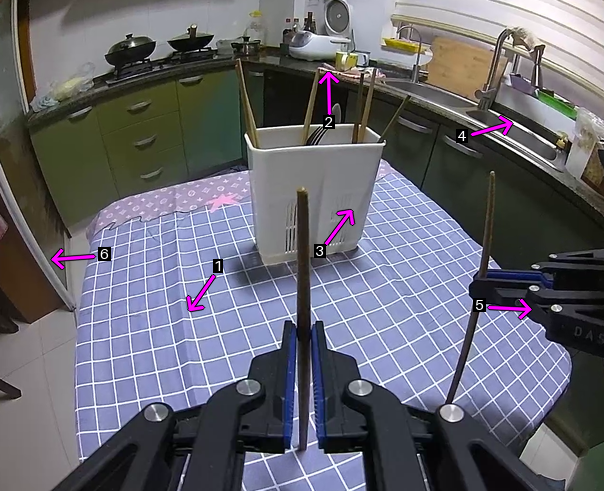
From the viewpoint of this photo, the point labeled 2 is 1066mm away.
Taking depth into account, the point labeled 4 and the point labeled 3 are 1069mm apart.
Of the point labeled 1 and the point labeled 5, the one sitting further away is the point labeled 1.
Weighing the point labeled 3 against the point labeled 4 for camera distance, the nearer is the point labeled 3.
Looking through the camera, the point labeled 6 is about 1037mm away.
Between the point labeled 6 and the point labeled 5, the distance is 1609mm.
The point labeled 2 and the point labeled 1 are 1114mm apart.
